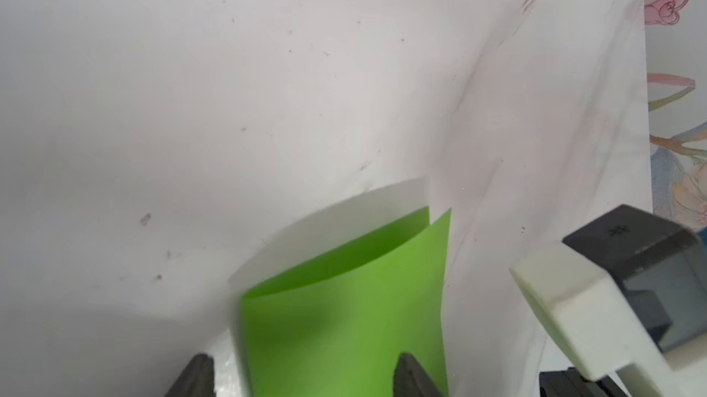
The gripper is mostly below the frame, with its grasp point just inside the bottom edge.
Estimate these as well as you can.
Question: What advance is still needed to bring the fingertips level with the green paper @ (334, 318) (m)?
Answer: 0.024 metres

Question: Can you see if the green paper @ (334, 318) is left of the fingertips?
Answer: no

